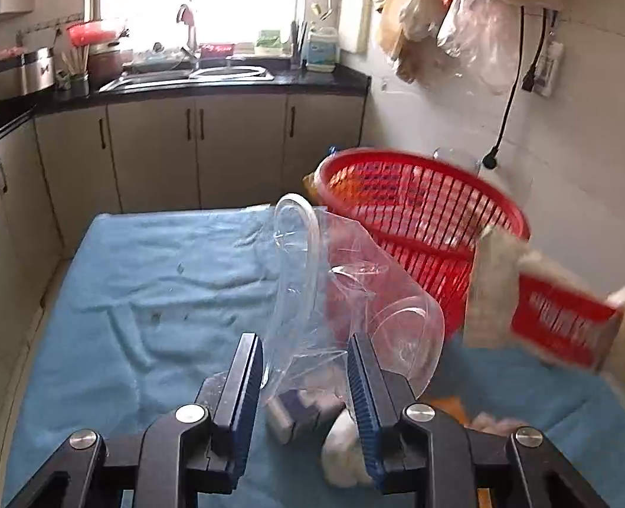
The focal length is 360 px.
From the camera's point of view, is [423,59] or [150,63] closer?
[423,59]

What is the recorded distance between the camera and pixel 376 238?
0.254m

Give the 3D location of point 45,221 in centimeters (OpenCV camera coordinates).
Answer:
(-117.6, -13.9, 127.9)

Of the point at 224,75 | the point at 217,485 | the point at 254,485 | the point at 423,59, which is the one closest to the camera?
the point at 217,485

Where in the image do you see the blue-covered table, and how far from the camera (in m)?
(167, 306), 0.415 m

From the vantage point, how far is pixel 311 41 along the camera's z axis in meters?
1.596

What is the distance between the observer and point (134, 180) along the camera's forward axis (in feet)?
4.577

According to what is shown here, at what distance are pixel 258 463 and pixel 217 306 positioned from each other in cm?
20.4

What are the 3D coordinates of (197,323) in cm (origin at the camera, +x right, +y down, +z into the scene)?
(-13.3, 8.0, 40.0)

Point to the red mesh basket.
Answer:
(426,223)

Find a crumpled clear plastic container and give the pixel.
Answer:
(356,294)

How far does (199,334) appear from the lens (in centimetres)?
38.6

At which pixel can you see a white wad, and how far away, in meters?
(344,448), 0.252 meters

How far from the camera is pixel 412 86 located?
3.492 feet

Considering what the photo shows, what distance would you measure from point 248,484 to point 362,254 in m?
0.237

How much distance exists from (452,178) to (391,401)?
1.175 ft

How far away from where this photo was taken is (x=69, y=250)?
149.4 centimetres

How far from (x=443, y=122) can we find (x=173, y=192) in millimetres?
1115

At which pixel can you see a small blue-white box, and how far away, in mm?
[288,415], 283 mm

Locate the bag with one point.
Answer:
[562,323]

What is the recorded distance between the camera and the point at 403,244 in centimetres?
25.1

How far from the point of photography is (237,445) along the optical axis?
74 mm

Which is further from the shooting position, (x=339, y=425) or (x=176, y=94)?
(x=176, y=94)
